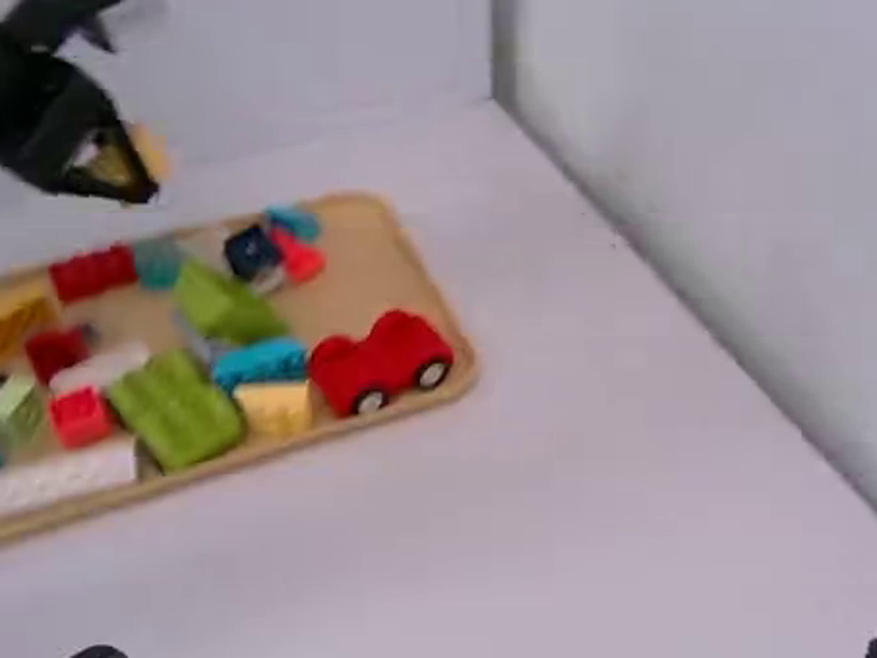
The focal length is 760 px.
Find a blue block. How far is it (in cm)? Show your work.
Location: (301, 223)
Edge pixels: (274, 207), (320, 235)
Apparent span = sqrt((320 - 274)^2 + (235 - 207)^2) = 54 px
Real span: about 4.4 cm
Depth = focal length * real span / apparent span = 760 * 4.4 / 54 = 61.9 cm
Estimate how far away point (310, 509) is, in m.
0.475
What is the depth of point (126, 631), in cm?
42.1
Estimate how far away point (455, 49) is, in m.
0.778
